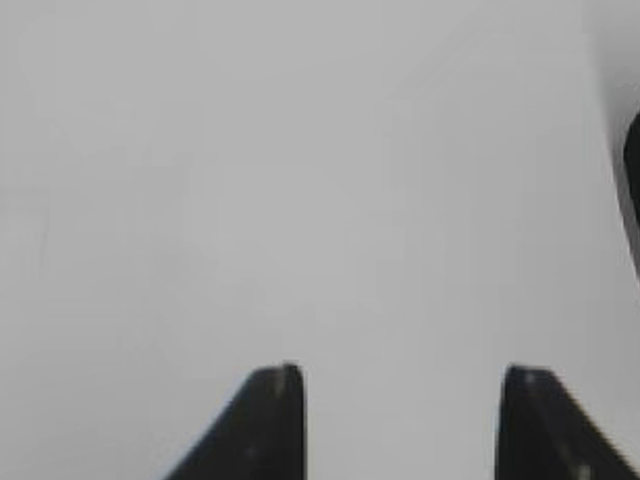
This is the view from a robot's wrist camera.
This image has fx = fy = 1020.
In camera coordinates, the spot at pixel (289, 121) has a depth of 45.1 cm.
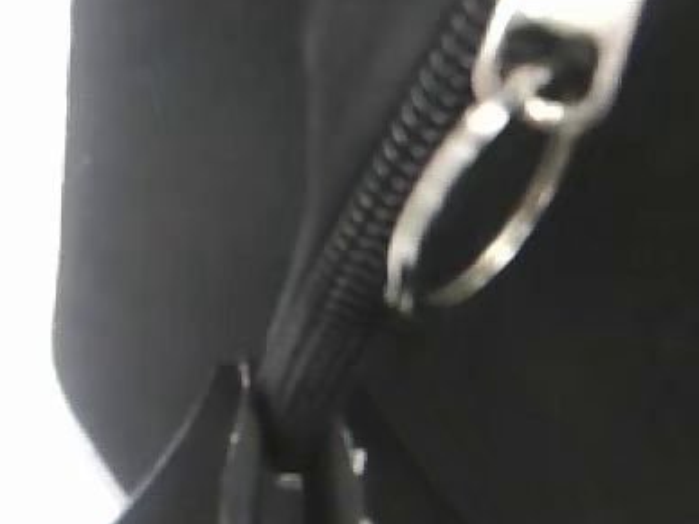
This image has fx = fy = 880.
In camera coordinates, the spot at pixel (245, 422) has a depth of 10.1 cm.
